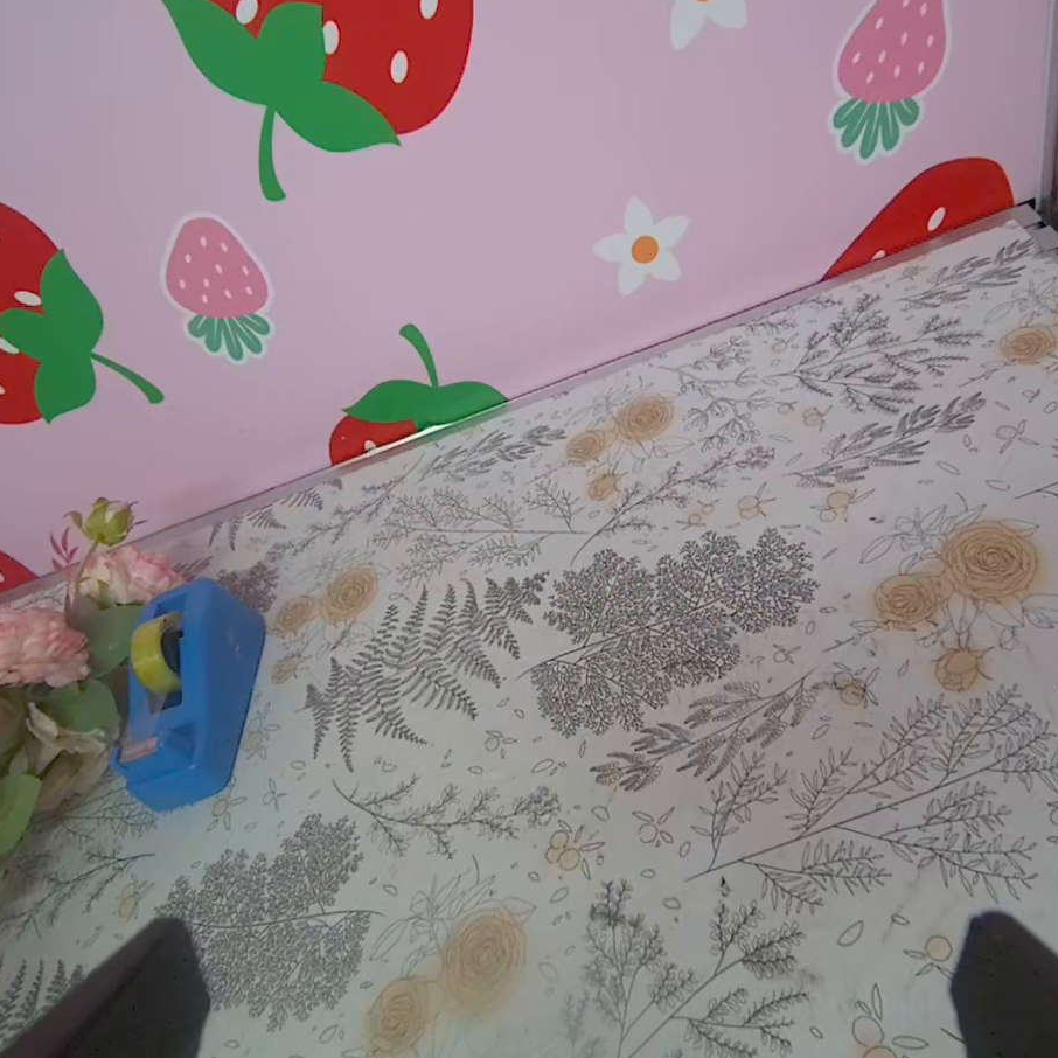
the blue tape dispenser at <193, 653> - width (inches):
2.6
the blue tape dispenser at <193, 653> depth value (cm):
45.5
